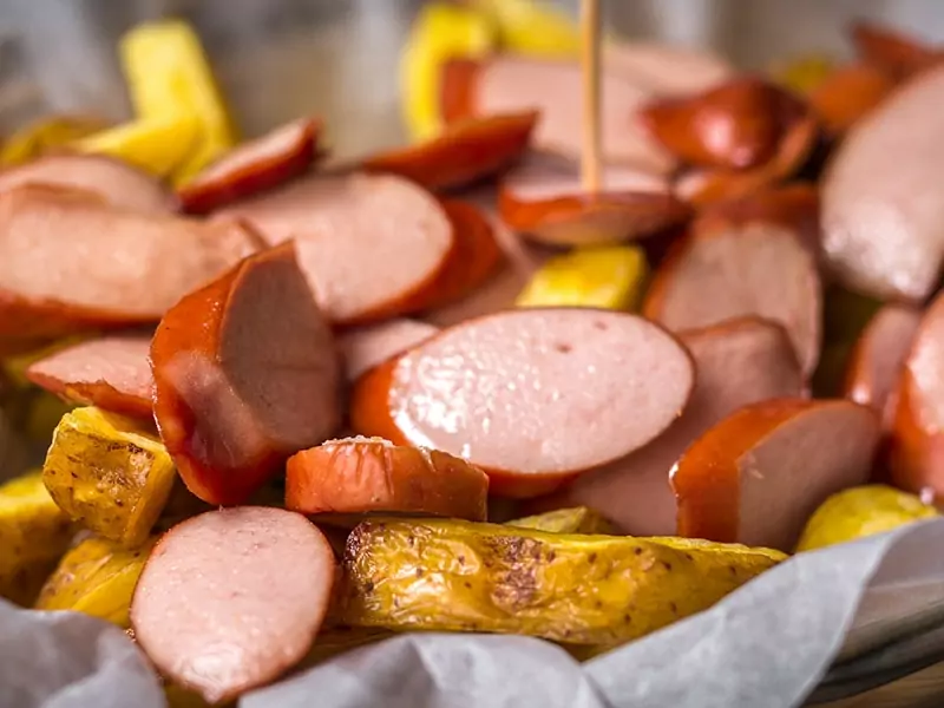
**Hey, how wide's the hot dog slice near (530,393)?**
26 millimeters wide.

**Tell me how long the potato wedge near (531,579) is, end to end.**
It measures roughly 52 millimeters.

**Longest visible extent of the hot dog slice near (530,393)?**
Around 49 millimeters long.

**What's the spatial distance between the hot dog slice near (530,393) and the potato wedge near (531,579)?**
About 40 millimeters.

